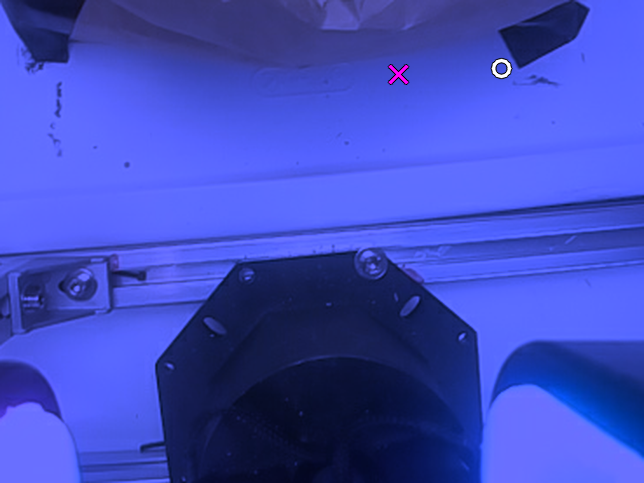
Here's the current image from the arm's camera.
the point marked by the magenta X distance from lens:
279 millimetres
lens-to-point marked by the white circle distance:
283 millimetres
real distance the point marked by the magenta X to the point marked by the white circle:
51 millimetres
